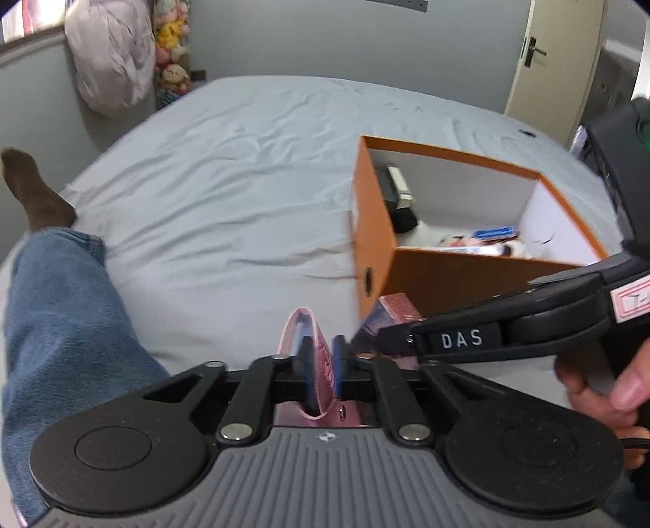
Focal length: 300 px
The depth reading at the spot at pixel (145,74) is one thousand two hundred forty-three millimetres.
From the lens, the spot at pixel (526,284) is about two hundred thirty-five millimetres away.
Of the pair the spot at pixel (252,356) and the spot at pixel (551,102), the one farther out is the spot at pixel (551,102).
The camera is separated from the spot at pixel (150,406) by sixty-three millimetres.
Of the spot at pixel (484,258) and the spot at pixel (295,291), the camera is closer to the spot at pixel (484,258).
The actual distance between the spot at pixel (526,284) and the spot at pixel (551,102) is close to two thousand three hundred eighty-seven millimetres.
